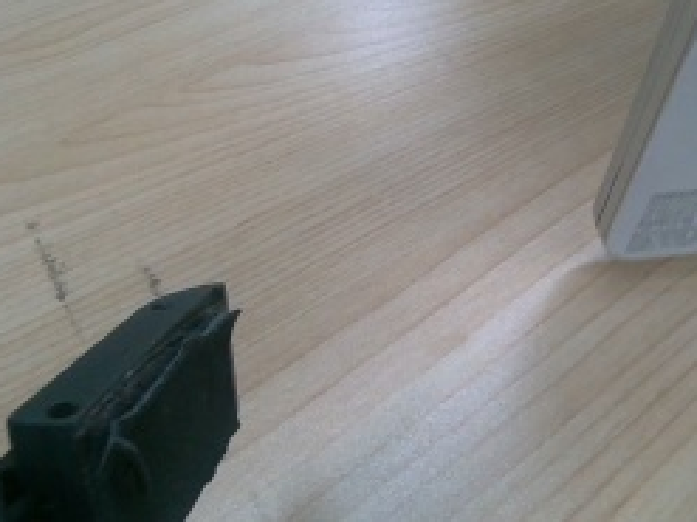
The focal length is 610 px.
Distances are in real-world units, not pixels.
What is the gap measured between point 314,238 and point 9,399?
3.25 inches

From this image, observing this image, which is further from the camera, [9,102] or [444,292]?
[9,102]

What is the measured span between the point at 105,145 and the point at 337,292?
9.0cm

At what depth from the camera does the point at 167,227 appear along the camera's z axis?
17.9cm

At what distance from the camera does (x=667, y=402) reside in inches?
5.51

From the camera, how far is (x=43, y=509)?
6.6 centimetres

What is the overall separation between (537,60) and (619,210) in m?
0.09

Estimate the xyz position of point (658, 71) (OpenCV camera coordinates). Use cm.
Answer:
(6.4, -3.9, 11.9)

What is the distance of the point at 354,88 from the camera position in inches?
8.14

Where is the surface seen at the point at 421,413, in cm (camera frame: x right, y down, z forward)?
(1.8, 3.6, 14.4)

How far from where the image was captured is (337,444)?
0.14 metres

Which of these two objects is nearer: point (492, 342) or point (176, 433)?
point (176, 433)

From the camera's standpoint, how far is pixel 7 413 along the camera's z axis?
15.2cm

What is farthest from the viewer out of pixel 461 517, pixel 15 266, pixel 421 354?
pixel 15 266

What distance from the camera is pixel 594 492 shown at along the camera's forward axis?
130 millimetres

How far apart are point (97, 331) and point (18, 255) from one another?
35 millimetres

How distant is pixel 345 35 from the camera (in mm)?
222

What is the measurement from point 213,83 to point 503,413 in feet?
0.47

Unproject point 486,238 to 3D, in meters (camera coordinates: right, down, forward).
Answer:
(0.039, -0.006, 0.170)

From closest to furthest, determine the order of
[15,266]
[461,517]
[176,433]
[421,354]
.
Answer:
[176,433] → [461,517] → [421,354] → [15,266]

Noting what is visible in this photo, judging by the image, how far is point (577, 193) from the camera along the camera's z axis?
6.97 inches

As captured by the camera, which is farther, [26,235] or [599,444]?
[26,235]

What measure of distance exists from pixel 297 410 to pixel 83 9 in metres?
0.18
